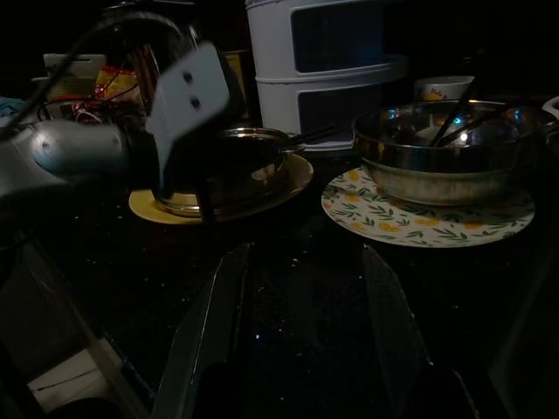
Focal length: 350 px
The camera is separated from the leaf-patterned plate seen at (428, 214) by 31.1 centimetres.
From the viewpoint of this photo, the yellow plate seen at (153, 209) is 37.9 centimetres away.
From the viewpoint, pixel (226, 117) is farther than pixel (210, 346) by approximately 13.5 centimetres.
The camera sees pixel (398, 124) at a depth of 37.9 centimetres.
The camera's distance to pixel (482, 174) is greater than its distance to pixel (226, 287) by 18.6 centimetres.
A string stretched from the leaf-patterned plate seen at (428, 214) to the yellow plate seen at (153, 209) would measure 27.8 centimetres.
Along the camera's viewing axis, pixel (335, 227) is 32.5 centimetres out.
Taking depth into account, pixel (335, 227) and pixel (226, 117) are 16.4 centimetres apart.
